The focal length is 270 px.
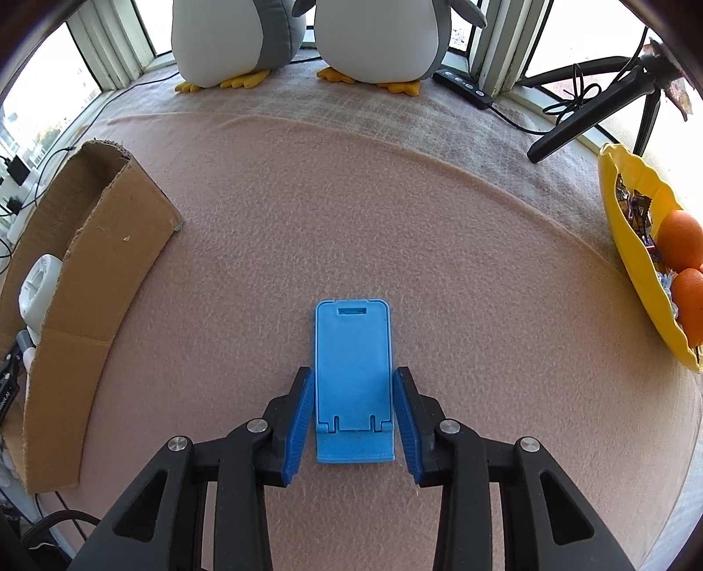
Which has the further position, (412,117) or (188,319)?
(412,117)

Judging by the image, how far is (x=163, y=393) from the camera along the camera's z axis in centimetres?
12.3

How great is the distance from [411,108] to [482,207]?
0.389ft

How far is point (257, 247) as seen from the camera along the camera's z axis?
14.7cm

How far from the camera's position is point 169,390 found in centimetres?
12.3

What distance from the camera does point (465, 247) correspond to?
14.6 cm

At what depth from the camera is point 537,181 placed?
0.542 feet

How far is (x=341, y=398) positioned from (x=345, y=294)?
0.169 feet

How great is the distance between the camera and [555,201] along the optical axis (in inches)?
6.31

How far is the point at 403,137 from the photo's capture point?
0.575 ft

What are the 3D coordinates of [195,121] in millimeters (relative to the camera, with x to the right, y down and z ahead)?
(-158, -186, 192)

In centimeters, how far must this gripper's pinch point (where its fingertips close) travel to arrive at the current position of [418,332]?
3.9

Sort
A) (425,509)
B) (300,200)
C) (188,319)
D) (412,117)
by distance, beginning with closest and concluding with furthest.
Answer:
(425,509) → (188,319) → (300,200) → (412,117)

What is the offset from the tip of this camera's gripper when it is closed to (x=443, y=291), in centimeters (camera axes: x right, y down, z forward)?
(4.6, -4.4, 0.9)

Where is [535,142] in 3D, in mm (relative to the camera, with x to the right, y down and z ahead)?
(159, -142, 164)

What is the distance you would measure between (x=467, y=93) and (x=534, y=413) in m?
0.282

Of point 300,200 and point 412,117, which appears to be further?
point 412,117

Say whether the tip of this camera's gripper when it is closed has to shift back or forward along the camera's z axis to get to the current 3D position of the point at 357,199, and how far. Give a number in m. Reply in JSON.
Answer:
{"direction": "forward", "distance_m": 0.026}

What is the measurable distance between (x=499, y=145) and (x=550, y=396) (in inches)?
7.75

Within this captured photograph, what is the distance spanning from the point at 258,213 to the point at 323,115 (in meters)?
0.111

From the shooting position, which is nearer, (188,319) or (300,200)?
(188,319)

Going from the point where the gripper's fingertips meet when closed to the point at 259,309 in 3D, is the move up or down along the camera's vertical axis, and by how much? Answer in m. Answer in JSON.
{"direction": "up", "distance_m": 0.034}

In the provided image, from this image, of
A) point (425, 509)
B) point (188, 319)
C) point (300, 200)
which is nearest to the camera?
point (425, 509)

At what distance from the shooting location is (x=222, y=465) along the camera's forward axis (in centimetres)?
5.8

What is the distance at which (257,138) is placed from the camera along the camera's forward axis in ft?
0.576

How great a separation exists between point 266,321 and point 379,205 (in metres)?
0.093

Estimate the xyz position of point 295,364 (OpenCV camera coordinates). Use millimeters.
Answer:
(-28, 29, 129)
